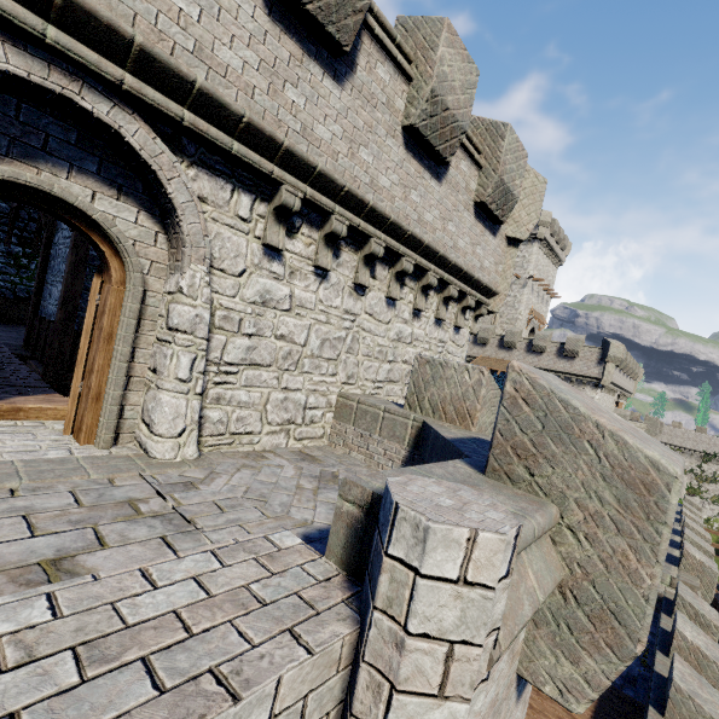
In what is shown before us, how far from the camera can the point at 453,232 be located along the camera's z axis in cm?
874

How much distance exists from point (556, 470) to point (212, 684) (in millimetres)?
2458

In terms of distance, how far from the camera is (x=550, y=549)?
269 cm

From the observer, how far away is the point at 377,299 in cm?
777

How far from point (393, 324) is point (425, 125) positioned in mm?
3708

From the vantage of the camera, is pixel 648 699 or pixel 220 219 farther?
pixel 648 699

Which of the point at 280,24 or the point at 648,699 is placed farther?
the point at 648,699

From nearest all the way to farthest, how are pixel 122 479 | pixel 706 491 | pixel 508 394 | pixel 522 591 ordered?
1. pixel 522 591
2. pixel 508 394
3. pixel 122 479
4. pixel 706 491

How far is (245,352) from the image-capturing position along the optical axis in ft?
19.0

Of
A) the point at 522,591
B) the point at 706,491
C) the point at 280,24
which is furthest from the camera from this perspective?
the point at 706,491

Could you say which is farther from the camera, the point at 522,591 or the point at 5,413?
the point at 5,413

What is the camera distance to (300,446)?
689 cm

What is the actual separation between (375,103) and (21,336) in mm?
14358

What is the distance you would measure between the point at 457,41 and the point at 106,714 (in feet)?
29.9

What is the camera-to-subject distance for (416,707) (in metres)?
1.58

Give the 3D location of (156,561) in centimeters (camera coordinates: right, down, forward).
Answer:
(-108, 108, 209)

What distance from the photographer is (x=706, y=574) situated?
1553 cm

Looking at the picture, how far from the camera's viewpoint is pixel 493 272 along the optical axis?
10570 mm

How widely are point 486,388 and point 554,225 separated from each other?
4937 cm

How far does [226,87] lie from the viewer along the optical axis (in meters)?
4.61

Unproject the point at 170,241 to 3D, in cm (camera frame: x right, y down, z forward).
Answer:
(-240, -151, 504)

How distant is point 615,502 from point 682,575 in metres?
19.2

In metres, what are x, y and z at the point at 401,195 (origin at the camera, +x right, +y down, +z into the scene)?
(0.80, -3.05, 7.22)
